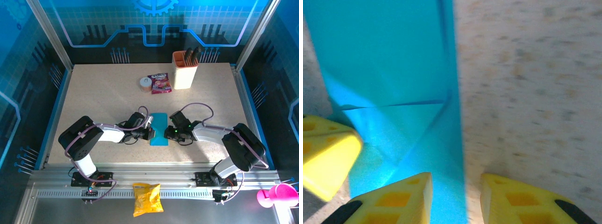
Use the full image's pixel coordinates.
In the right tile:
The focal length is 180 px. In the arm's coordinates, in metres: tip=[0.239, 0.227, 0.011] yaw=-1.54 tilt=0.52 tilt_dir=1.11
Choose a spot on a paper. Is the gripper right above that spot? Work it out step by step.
Paper: pixel (387, 61)
Going straight down, the gripper lands at: (459, 177)
Error right in the picture ~ -0.041 m
Error up in the picture ~ 0.061 m
Picture right, in the arm's axes = (cos(yaw), sin(yaw)) = (cos(-1.54), sin(-1.54)) = (0.031, -1.000)
Picture up, in the arm's axes = (-sin(yaw), cos(yaw)) = (1.000, 0.031)
Move = error right * picture right + error up * picture up = -0.041 * (0.031, -1.000) + 0.061 * (1.000, 0.031) = (0.060, 0.043) m
Goal = tip + move = (0.239, 0.227) + (0.060, 0.043) = (0.299, 0.270) m
Distance to move = sqrt(0.060**2 + 0.043**2) = 0.074 m
Lined up (within 0.02 m)? 0.074 >= 0.02, so no
